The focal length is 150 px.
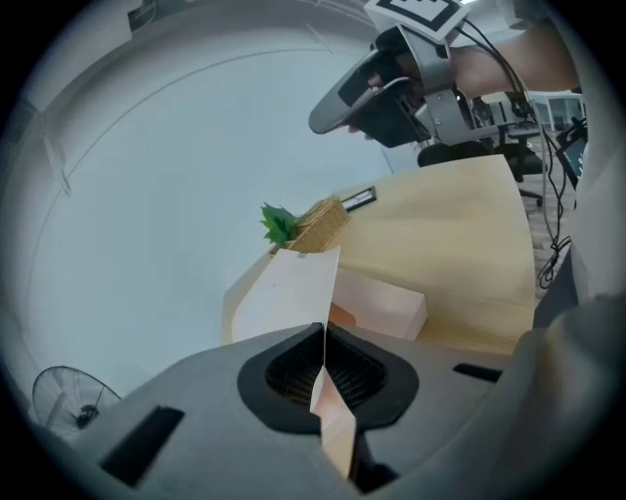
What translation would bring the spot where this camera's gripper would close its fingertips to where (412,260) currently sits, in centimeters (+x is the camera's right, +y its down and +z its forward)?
(17.2, -3.4, 14.1)

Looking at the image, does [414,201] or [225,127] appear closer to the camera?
[414,201]

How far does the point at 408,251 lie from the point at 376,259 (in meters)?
0.070

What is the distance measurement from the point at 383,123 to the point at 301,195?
897mm

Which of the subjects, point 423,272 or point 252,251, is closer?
point 423,272

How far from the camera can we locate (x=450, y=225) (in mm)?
246

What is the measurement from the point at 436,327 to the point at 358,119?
267mm

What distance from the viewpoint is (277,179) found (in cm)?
87.4

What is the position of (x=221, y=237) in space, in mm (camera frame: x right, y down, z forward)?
(-541, -71, 757)

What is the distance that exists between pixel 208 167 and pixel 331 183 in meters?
0.833

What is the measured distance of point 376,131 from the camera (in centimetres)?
13.5

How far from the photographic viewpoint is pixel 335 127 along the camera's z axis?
0.131 metres

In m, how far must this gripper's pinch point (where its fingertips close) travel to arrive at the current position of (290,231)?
0.387

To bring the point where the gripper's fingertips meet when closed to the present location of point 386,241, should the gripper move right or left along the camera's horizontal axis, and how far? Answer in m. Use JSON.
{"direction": "right", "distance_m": 0.158}

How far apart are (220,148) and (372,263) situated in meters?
0.991

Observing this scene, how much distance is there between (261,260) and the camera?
0.814 m

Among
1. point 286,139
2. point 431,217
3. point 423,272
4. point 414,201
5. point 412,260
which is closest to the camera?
point 423,272

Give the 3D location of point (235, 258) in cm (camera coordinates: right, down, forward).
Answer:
(-48.0, 4.8, 80.8)

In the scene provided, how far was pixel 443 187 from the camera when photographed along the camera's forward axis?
34.3cm

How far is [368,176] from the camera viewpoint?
1.277 metres

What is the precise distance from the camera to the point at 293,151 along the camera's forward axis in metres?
0.899

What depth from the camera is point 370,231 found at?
1.316 feet

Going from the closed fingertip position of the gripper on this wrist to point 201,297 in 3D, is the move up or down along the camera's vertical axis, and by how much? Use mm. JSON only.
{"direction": "down", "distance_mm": 226}

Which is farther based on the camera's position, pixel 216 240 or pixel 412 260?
pixel 216 240

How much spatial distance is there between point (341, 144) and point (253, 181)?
32.05 inches

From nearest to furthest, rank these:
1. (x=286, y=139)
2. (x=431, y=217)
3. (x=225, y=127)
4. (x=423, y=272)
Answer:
(x=423, y=272) < (x=431, y=217) < (x=225, y=127) < (x=286, y=139)

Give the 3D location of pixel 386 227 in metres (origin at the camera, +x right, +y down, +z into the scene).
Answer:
(0.189, -0.062, 0.374)
